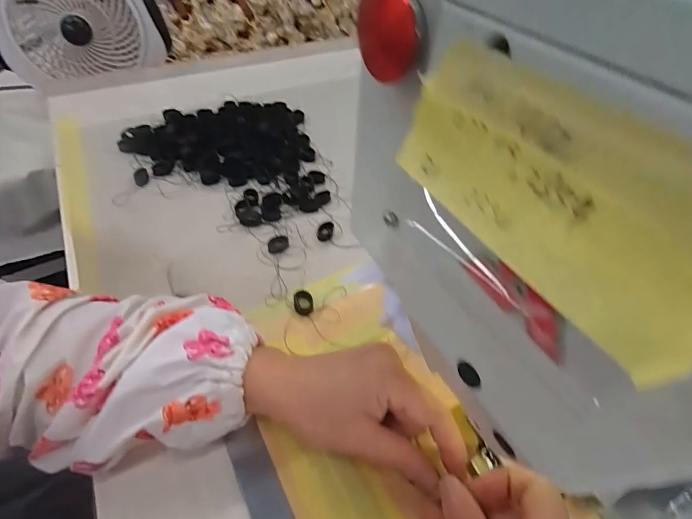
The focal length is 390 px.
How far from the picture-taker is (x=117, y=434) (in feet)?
0.691

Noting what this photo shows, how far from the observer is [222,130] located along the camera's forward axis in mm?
480

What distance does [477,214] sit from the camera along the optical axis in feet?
0.323

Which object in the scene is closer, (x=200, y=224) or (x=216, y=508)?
(x=216, y=508)

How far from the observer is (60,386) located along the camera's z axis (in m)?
0.219

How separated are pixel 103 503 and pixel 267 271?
0.192 m

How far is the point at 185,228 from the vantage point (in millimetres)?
378

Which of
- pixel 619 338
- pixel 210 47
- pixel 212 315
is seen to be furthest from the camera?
pixel 210 47

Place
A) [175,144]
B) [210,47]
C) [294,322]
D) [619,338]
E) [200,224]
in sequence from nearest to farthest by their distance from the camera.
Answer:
[619,338]
[294,322]
[200,224]
[175,144]
[210,47]

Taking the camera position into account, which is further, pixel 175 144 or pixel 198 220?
pixel 175 144

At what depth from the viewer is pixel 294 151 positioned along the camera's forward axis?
465 millimetres

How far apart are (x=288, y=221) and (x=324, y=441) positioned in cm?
22.3

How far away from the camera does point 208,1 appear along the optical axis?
0.797m

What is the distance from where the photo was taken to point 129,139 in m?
0.461

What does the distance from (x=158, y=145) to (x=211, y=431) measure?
1.160 ft

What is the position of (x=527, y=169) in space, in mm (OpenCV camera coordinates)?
(40, -20, 87)

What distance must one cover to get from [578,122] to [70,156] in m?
0.523

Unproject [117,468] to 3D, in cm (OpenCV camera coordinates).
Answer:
(-14.2, 12.9, 24.2)

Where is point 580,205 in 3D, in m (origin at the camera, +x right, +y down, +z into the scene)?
(0.048, -0.011, 0.080)

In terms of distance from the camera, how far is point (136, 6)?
0.589 m

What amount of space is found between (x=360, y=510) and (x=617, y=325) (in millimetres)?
212

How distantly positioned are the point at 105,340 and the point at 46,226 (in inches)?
20.32

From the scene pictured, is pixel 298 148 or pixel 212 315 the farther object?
pixel 298 148
